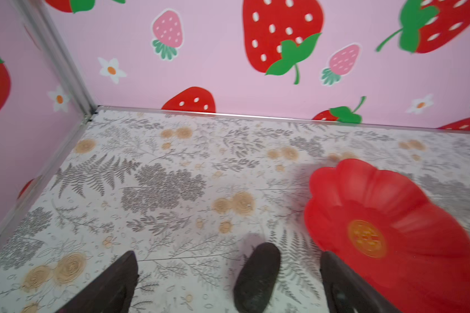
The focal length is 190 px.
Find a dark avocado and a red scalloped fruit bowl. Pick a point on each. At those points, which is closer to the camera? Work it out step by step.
Dark avocado: pixel (257, 278), depth ~ 23.7 cm
Red scalloped fruit bowl: pixel (372, 219), depth ~ 33.0 cm
Compare the depths: 23.7 < 33.0
Closer to the camera: dark avocado
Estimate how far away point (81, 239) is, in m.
0.286
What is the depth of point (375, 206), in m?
0.337
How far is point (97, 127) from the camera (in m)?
0.435
